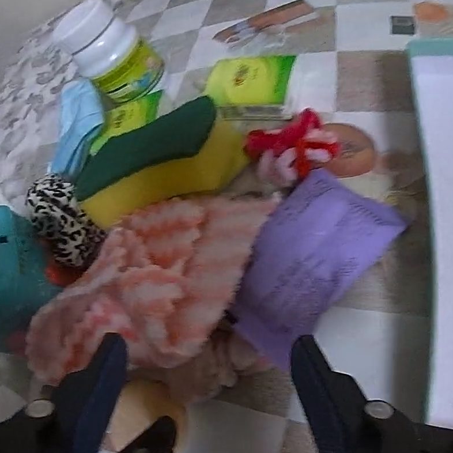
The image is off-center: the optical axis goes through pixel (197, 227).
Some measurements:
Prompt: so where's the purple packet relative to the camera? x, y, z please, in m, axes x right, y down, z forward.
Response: (0.057, -0.006, 0.160)

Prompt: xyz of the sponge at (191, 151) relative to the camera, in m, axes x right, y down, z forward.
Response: (-0.007, -0.049, 0.180)

